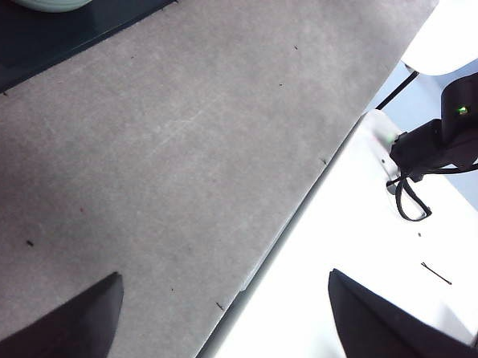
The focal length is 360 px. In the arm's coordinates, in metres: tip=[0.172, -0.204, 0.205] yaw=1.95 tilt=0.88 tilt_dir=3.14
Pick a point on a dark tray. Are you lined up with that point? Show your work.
Dark tray: at (13, 42)
Where the gripper would land if lowered straight down: (127, 327)
Gap right in the picture: about -0.122 m
Gap up in the picture: about 0.218 m
Picture right, in the arm's axes = (cos(yaw), sin(yaw)) = (cos(1.95), sin(1.95)) = (-0.370, 0.929)
Picture up, in the arm's axes = (-sin(yaw), cos(yaw)) = (-0.929, -0.370)
Move = gap right * picture right + gap up * picture up = -0.122 * (-0.370, 0.929) + 0.218 * (-0.929, -0.370) = (-0.157, -0.194) m
Goal = tip + move = (0.172, -0.204) + (-0.157, -0.194) = (0.015, -0.398) m
Distance to move = sqrt((-0.157)^2 + (-0.194)^2) = 0.250 m
Lined up (within 0.02 m)? 0.250 >= 0.02, so no
